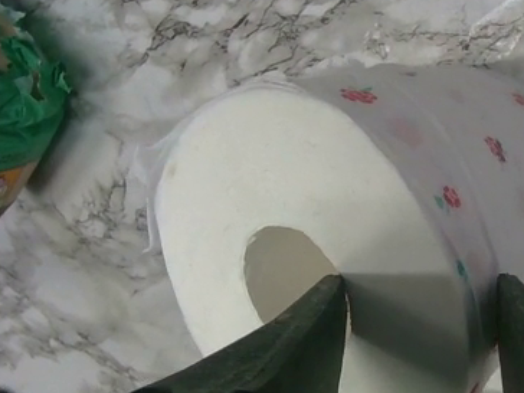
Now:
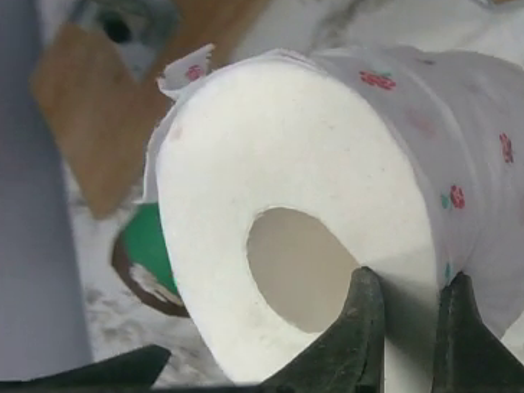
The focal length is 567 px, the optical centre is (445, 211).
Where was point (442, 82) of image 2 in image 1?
moved
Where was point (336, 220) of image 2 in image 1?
moved
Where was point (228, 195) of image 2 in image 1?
moved
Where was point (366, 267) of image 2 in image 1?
moved
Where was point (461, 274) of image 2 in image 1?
moved
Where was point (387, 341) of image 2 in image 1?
on the gripper
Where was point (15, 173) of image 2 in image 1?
out of view
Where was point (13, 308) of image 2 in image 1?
out of view
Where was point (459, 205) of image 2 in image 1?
moved
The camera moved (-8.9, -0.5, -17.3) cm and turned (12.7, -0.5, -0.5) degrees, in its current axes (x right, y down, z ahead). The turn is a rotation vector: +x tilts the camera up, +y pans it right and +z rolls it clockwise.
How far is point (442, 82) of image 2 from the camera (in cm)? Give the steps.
Same point in image 1: it moved, so can't triangulate
Depth by eye ≈ 15.3 cm
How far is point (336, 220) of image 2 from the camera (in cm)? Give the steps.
Same point in image 1: it moved, so can't triangulate
Depth by eye ≈ 13.9 cm
